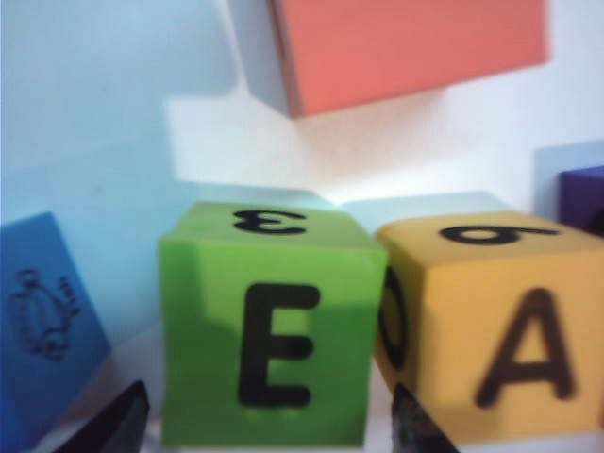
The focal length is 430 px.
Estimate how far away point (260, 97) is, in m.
0.131
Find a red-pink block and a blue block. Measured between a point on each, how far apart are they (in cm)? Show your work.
Red-pink block: pixel (349, 52), depth ~ 8.1 cm
Blue block: pixel (53, 348), depth ~ 11.6 cm
Difference in the image plane ~ 10.1 cm
Depth difference = 11.6 - 8.1 = 3.5 cm
Straight-line distance = sqrt(difference in the image plane**2 + depth difference**2) = sqrt(10.1**2 + 3.5**2) = 10.7 cm
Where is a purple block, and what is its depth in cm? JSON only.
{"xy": [581, 186], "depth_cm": 13.5}
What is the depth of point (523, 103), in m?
0.139
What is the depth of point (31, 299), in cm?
11.2
